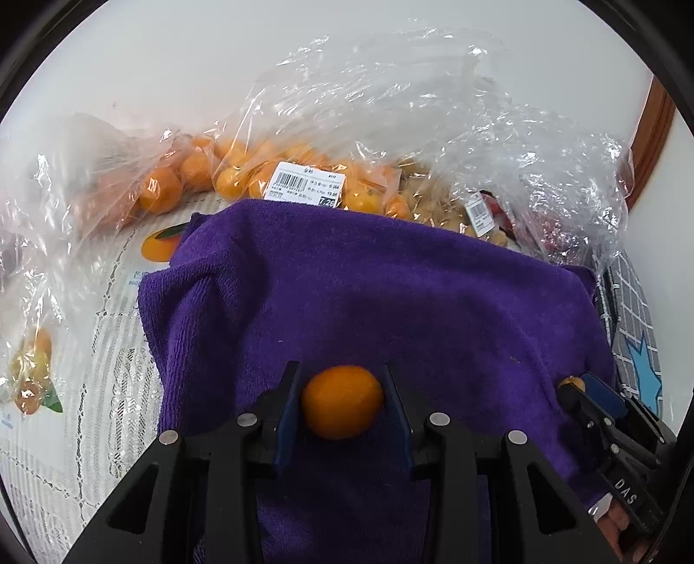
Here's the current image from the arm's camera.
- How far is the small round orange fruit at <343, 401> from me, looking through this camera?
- 9.7 cm
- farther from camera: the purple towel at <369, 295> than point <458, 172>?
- no
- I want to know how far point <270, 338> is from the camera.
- 13.7 cm
